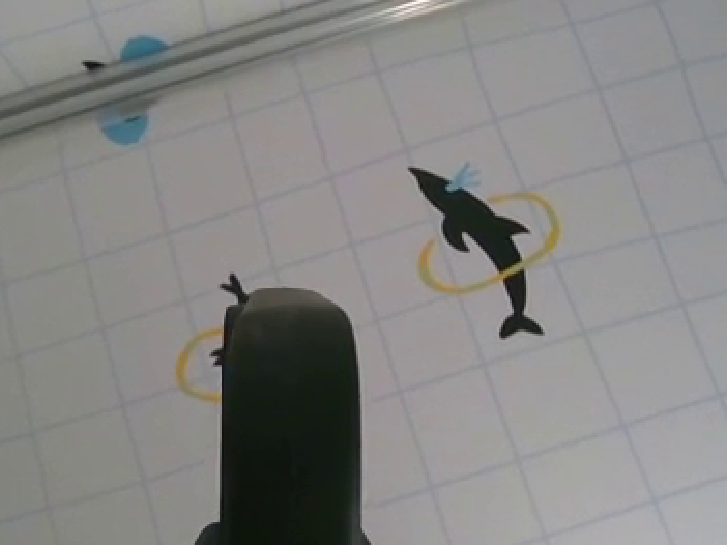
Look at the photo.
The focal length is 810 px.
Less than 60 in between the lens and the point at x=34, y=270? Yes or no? yes
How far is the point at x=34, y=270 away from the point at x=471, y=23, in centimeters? approximately 49 cm
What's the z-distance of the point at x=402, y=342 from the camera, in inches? approximately 29 in
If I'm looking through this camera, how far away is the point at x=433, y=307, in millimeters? approximately 746 mm
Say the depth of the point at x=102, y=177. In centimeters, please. approximately 76 cm
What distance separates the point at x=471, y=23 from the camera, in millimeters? approximately 817 mm
